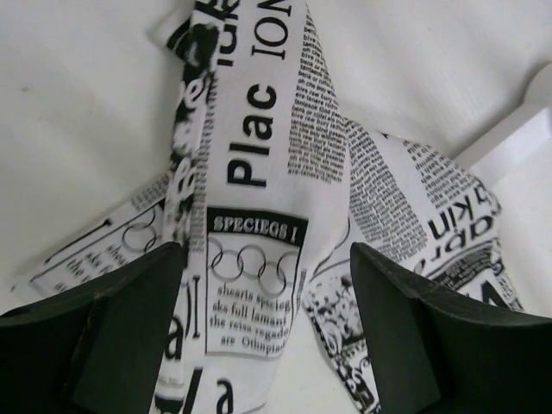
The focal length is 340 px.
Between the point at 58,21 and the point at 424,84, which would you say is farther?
the point at 424,84

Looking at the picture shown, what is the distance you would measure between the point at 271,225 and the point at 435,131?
146mm

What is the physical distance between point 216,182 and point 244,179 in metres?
0.015

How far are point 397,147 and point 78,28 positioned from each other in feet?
0.640

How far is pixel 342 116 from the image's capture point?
0.218 metres

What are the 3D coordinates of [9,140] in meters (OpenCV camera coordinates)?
(-0.140, -0.037, 0.174)

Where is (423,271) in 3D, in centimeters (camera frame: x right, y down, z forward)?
(10.5, 4.3, 24.2)

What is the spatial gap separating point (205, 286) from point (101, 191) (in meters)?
0.081

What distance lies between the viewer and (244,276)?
0.194 m

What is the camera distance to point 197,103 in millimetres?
184

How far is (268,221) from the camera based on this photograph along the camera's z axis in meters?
0.189

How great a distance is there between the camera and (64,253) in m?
0.194

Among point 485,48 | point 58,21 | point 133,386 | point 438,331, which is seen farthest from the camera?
point 485,48

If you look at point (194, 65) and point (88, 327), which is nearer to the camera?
point (88, 327)

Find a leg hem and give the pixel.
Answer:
[259, 172]

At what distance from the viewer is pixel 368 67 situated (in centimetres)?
21.8

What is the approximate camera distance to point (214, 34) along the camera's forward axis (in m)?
0.184

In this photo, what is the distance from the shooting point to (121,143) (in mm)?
188
